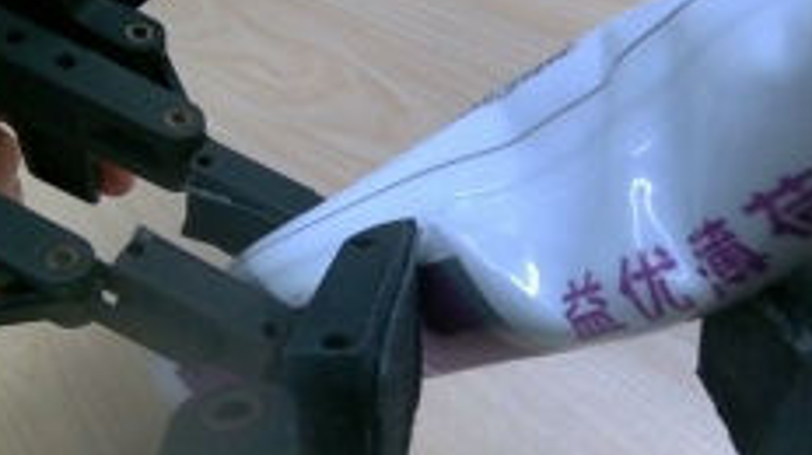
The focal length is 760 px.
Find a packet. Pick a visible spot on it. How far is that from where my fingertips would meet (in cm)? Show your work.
Where the fingertips would meet: at (555, 292), depth ≈ 11.2 cm
Packet: at (782, 103), depth ≈ 6.2 cm
Ahead = object depth − fingertip depth = 6.2 − 11.2 = -5.0 cm
Right of the fingertips ≈ 1.5 cm
Down from the fingertips ≈ -1.9 cm
Straight-line distance = √(ahead² + right² + down²) = √((-5.0)² + 1.5² + (-1.9)²) = 5.6 cm
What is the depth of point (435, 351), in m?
0.104
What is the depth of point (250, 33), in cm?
43.2
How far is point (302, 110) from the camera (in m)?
0.363
